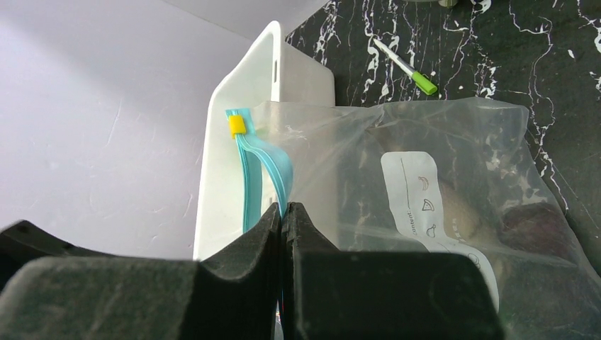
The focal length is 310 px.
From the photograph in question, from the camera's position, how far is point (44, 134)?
0.581m

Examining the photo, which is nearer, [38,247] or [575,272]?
[38,247]

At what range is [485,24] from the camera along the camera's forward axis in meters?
0.350

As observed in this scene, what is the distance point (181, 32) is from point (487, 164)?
0.730 metres

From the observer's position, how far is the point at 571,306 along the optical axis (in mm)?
242

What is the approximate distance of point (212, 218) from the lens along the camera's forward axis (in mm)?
637

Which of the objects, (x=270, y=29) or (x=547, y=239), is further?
(x=270, y=29)

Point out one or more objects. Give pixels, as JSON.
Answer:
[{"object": "teal zipper", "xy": [250, 170]}]

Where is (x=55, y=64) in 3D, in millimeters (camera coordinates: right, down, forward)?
(-484, -214, 599)

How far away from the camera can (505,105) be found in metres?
0.316

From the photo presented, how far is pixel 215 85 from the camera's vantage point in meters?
0.788

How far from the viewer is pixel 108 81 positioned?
25.59 inches

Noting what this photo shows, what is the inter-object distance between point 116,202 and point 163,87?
0.279 m

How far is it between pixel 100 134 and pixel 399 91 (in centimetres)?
59.2

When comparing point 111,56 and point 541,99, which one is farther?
point 111,56

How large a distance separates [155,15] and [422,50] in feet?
2.036

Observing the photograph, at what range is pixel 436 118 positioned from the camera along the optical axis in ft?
1.226

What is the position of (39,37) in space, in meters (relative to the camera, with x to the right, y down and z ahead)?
(-0.506, -0.263, 0.588)
